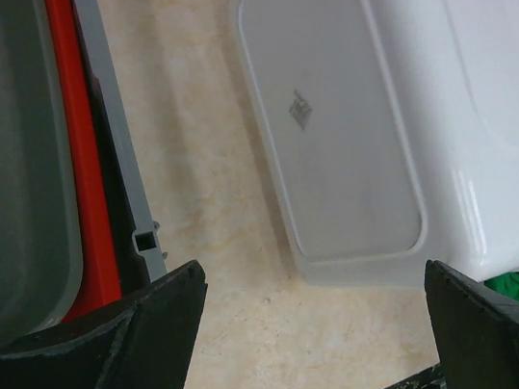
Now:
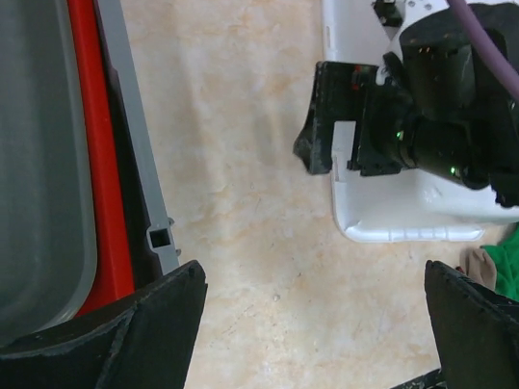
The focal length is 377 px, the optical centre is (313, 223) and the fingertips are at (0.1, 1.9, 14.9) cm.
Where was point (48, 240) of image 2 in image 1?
[33, 249]
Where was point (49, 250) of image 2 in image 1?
[34, 259]
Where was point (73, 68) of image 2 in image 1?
[55, 78]
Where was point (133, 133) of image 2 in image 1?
[116, 138]
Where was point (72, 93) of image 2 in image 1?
[54, 103]
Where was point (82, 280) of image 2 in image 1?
[68, 287]
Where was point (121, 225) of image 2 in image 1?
[106, 231]
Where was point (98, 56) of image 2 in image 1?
[79, 66]
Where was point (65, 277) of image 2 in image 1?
[51, 285]
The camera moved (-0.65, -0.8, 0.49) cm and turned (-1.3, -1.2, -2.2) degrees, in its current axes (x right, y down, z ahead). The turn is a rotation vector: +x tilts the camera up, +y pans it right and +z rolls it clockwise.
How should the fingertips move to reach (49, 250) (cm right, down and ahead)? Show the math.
In image 1: (34, 259)
Lens distortion: small, but the shift is too small to rely on once the turn is undone
Depth ≈ 27.7 cm
Right of the camera ≈ -19.6 cm
Down from the camera ≈ 2.1 cm
Offset = (right, down, depth) - fingertips = (-19.6, 2.1, 27.7) - (0.1, 1.9, 14.9) = (-19.7, 0.2, 12.8) cm
Would the fingertips close on that exact spot? no
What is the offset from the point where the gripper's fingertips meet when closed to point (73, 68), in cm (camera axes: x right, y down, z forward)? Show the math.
In image 1: (55, 78)
Lens distortion: small
Corrected for the turn = (55, 78) rotated by (1.3, 1.2, 2.2) degrees = (70, 61)
Disparity in y = 61 - 68 = -7 px, too small to triangulate
Depth ≈ 28.0 cm
Right of the camera ≈ -18.0 cm
Down from the camera ≈ -11.6 cm
Offset = (right, down, depth) - fingertips = (-18.0, -11.6, 28.0) - (0.1, 1.9, 14.9) = (-18.1, -13.5, 13.1) cm
Would the fingertips close on that exact spot? no
